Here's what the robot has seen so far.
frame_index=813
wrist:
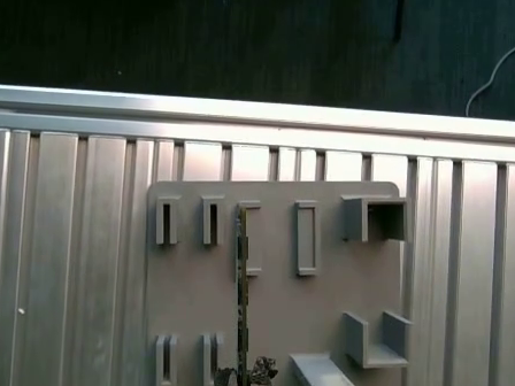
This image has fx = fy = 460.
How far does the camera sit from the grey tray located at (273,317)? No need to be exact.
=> 37 centimetres
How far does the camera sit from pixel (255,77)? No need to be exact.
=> 115 centimetres
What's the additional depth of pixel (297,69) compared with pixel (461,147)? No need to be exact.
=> 76 centimetres
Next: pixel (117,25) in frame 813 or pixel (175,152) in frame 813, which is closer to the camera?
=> pixel (175,152) in frame 813
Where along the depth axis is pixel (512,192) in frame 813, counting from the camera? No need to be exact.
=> 41 centimetres
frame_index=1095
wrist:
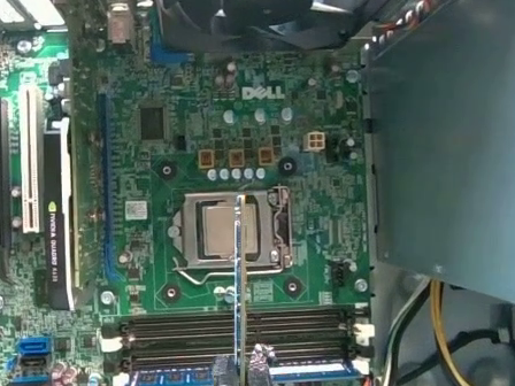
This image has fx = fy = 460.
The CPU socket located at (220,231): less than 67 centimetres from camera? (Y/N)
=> Y
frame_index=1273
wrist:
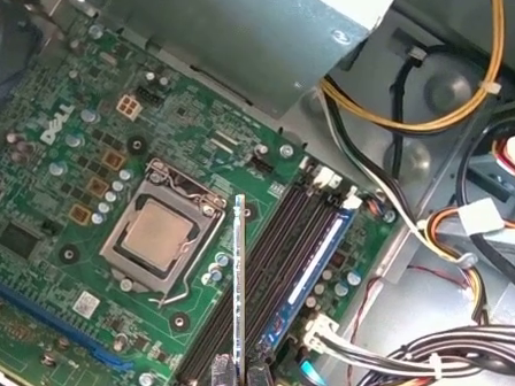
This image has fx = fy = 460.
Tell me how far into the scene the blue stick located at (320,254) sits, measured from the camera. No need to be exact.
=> 25 centimetres
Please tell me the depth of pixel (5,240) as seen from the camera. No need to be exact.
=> 25 centimetres
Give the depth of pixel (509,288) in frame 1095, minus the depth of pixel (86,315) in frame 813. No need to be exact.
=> -17 centimetres
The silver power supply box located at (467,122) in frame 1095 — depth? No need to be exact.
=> 20 centimetres
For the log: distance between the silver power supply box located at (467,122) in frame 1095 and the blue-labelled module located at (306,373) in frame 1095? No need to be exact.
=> 16 centimetres
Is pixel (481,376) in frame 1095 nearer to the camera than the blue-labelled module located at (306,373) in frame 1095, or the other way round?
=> the blue-labelled module located at (306,373) in frame 1095
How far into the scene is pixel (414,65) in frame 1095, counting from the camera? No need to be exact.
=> 25 centimetres
